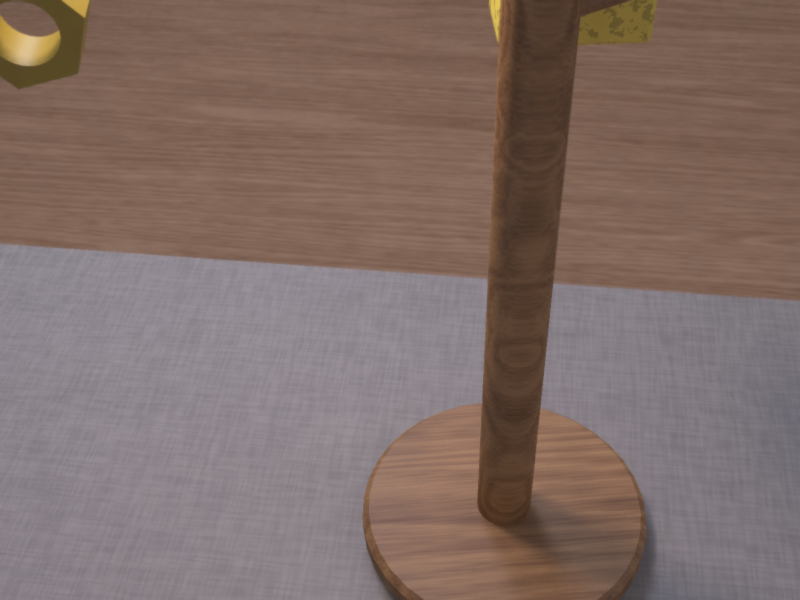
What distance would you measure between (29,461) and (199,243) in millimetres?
1394

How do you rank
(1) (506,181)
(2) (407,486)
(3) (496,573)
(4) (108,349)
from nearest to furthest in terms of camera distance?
1. (1) (506,181)
2. (3) (496,573)
3. (2) (407,486)
4. (4) (108,349)

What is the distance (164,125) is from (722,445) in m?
1.82

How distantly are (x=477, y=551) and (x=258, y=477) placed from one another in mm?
118

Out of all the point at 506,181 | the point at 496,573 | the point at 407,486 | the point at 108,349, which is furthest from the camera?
the point at 108,349

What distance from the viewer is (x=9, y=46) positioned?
1.037 ft

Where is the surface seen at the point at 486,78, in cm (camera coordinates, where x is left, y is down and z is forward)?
(-18.4, -47.2, 230.2)

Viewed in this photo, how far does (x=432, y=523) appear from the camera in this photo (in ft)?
1.62

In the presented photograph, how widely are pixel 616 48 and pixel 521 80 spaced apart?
215.0 cm

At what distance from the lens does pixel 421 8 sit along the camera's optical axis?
8.321 feet

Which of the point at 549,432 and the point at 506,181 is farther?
the point at 549,432

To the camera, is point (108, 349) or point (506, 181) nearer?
point (506, 181)

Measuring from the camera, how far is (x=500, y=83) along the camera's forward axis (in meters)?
0.34

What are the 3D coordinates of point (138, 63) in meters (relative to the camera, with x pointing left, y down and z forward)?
(0.575, -0.520, 2.376)

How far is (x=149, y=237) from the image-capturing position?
192.9 cm

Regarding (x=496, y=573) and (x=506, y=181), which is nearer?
(x=506, y=181)

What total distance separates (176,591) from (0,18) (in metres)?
0.27

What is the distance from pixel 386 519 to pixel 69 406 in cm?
18.9

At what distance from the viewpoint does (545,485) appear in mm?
507

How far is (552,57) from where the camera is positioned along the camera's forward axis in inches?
12.95

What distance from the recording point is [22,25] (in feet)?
8.25

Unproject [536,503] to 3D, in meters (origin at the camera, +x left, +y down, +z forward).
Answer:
(-0.063, 0.094, 0.500)

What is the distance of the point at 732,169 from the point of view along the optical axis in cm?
204.5
